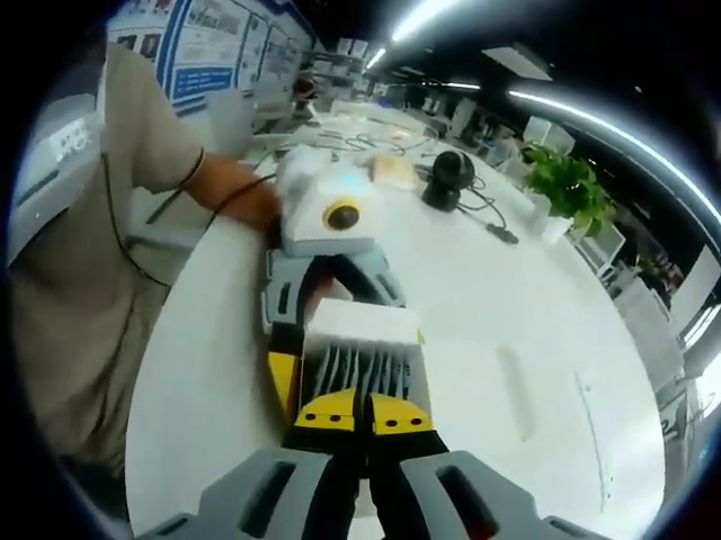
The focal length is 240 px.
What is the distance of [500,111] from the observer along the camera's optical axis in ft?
11.538

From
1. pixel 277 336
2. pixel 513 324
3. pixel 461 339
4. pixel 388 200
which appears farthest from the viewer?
pixel 388 200

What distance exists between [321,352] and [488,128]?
5528mm

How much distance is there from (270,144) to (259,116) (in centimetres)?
206.0

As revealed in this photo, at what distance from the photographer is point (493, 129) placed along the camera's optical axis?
12.584ft

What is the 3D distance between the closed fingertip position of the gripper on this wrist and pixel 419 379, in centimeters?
2.1

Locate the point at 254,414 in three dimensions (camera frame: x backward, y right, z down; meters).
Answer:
(-0.149, -0.094, 0.109)

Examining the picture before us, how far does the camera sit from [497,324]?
0.979ft

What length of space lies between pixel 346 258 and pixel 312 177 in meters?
0.076

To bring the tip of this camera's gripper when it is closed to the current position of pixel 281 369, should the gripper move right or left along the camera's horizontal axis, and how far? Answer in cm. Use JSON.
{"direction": "left", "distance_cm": 6.7}

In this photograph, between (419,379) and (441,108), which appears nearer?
(419,379)

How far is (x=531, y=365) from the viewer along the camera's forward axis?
26.1 cm

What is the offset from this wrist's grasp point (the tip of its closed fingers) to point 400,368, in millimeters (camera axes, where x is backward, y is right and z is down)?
(-13, 6, 1)

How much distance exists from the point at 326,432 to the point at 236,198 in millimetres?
304

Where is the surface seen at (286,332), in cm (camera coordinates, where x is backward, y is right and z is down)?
(-14.8, -5.7, 3.7)

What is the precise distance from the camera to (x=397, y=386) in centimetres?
13.1

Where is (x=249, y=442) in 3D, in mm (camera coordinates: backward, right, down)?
(-131, -94, 126)

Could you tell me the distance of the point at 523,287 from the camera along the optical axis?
39.1 centimetres

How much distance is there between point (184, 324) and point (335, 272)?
0.163m

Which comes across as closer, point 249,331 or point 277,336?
point 277,336

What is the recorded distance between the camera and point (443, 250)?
390 millimetres

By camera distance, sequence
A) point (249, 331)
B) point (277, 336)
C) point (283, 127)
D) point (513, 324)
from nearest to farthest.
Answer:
point (277, 336)
point (249, 331)
point (513, 324)
point (283, 127)

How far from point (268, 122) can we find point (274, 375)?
354.0 cm

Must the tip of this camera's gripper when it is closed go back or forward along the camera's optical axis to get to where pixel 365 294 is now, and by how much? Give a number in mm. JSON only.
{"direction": "forward", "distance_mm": 75}

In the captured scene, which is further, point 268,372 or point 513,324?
point 513,324

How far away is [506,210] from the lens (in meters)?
0.713

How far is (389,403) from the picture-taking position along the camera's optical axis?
0.302 ft
